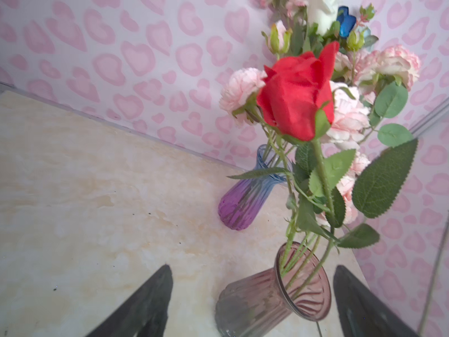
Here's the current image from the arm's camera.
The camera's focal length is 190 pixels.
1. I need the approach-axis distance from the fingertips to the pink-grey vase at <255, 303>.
About 11.5 centimetres along the axis.
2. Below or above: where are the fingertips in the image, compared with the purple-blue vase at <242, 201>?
The fingertips appear below the purple-blue vase at <242, 201> in the image.
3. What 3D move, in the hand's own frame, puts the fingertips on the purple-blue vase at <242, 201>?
Go 1.8 centimetres to the left, 19.7 centimetres down and 33.1 centimetres forward.
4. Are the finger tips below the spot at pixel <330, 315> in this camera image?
No.
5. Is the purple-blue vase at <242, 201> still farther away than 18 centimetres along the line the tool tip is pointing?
yes
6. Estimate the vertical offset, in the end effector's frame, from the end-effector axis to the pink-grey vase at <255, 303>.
The gripper's vertical error to the pink-grey vase at <255, 303>, expressed in its own frame, is 22.3 centimetres down.
